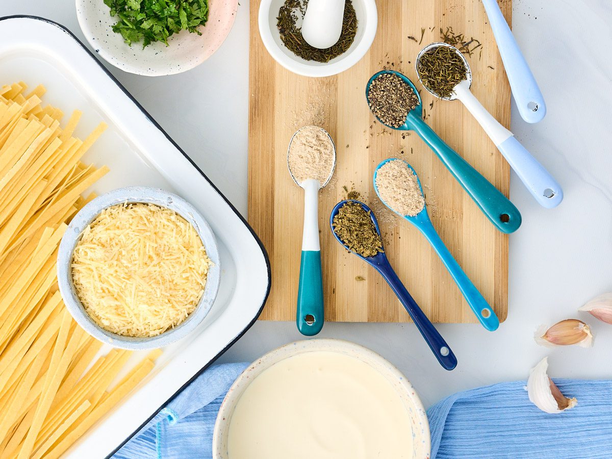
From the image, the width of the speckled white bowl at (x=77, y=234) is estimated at 88 mm.
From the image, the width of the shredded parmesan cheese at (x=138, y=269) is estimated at 72 mm.
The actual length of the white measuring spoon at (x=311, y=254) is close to 123 mm.
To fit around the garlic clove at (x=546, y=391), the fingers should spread 19 mm.
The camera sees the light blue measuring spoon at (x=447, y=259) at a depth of 419 mm.
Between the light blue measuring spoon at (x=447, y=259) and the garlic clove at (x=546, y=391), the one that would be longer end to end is the light blue measuring spoon.
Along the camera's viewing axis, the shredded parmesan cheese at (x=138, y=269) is 367 mm out.
